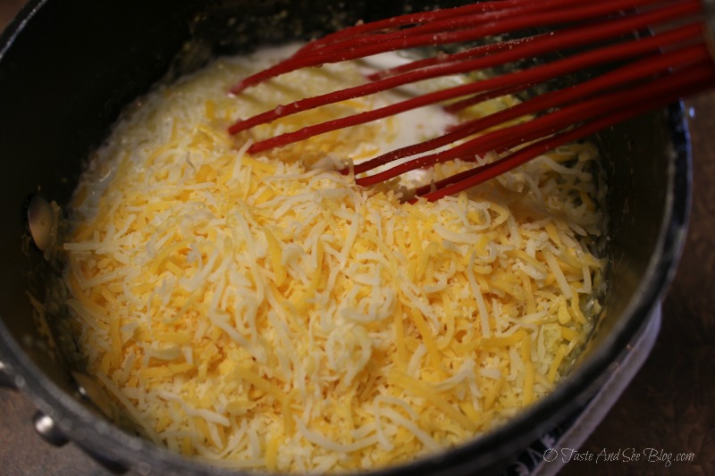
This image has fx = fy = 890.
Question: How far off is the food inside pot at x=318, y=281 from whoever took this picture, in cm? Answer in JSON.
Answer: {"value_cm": 27.6}

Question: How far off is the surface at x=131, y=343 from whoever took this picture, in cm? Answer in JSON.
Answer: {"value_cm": 28.1}

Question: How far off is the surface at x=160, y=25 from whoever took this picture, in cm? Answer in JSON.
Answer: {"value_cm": 34.7}

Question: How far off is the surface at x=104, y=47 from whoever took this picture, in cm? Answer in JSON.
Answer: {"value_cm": 32.9}

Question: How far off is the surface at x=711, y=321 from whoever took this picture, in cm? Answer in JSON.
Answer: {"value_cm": 34.9}

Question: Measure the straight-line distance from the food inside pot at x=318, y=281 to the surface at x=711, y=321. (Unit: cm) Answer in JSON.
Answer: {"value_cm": 16.9}

